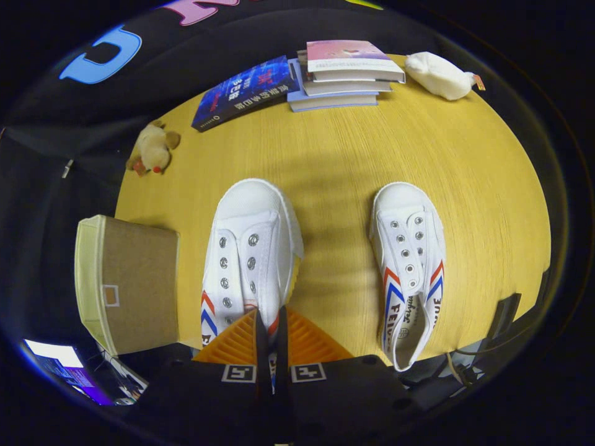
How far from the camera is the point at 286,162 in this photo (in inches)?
12.57

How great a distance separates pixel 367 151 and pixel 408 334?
0.943ft

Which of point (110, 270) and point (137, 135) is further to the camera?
point (137, 135)

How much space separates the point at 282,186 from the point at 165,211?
283 mm

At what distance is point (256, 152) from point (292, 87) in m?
0.167

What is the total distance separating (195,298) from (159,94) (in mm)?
804

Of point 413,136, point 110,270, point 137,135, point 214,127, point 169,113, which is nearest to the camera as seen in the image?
point 110,270

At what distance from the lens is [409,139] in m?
0.263

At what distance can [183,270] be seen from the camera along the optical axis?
333mm

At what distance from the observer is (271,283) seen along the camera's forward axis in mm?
138

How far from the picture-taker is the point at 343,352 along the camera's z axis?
0.082 metres

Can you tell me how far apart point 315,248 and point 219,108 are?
0.382 metres

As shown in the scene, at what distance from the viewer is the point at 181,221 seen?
1.183 feet

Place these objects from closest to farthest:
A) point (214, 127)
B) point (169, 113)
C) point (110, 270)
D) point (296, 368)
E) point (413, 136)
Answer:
point (296, 368) < point (110, 270) < point (413, 136) < point (214, 127) < point (169, 113)

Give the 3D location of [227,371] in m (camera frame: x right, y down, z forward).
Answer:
(-0.026, 0.069, 0.057)

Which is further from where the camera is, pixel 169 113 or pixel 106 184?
pixel 106 184

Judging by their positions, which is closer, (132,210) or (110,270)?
(110,270)

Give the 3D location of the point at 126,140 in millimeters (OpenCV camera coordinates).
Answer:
(-824, -495, 654)

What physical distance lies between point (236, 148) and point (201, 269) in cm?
27.2

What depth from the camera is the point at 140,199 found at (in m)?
0.435

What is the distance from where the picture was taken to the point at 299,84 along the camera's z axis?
29.8 centimetres

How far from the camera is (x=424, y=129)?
0.849 ft

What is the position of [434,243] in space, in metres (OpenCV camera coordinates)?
(0.152, 0.023, 0.185)
